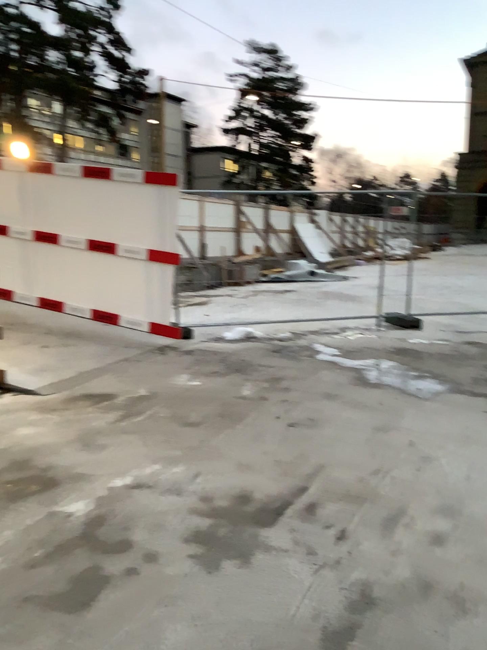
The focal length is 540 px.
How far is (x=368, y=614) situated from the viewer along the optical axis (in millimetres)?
2090

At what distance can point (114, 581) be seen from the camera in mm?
2254

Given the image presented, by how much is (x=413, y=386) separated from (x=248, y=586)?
308 centimetres

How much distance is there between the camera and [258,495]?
118 inches

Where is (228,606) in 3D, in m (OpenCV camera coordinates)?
(-0.06, 1.13, 2.11)

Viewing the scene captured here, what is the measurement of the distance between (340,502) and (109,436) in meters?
1.71

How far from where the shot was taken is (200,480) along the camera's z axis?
317 cm

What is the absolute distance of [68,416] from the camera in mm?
4172

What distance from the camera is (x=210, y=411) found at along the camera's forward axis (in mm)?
4293

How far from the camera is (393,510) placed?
284 centimetres

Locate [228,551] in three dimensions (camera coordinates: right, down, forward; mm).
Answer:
(-65, 1072, 2479)

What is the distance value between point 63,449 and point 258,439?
1315 mm

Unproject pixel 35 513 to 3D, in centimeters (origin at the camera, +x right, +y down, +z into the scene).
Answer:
(-107, 100, 277)

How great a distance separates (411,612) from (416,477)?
118 centimetres

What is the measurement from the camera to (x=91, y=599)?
2.14 meters

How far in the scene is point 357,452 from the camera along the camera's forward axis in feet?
11.7
